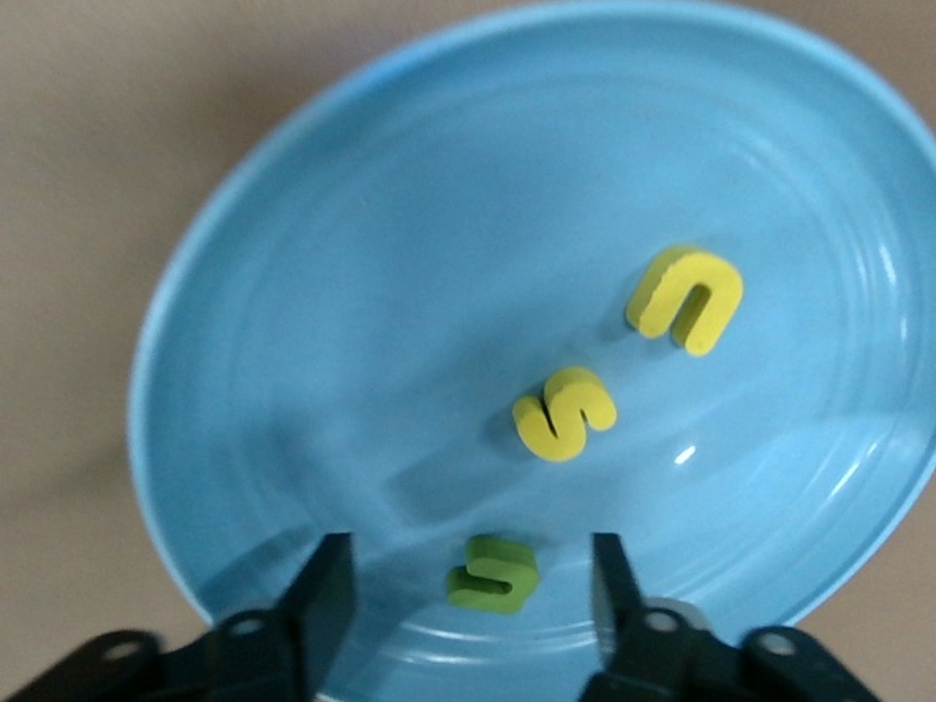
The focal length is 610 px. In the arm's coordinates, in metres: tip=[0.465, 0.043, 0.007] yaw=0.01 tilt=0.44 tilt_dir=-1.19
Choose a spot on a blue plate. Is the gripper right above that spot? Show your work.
Blue plate: at (397, 260)
Where the gripper would land: (468, 537)
Gap right in the picture ≈ -0.011 m
Gap up in the picture ≈ 0.082 m
Picture right, in the arm's axes = (cos(yaw), sin(yaw)) = (cos(0.01), sin(0.01)) = (1.000, 0.010)
Picture up, in the arm's axes = (-sin(yaw), cos(yaw)) = (-0.010, 1.000)
Move = gap right × picture right + gap up × picture up = -0.011 × (1.000, 0.010) + 0.082 × (-0.010, 1.000) = (-0.012, 0.082) m
Goal = tip + move = (0.465, 0.043) + (-0.012, 0.082) = (0.453, 0.125) m
Distance to move = √((-0.012)² + 0.082²) = 0.083 m
Lined up (within 0.02 m)? 0.083 ≥ 0.02, so no
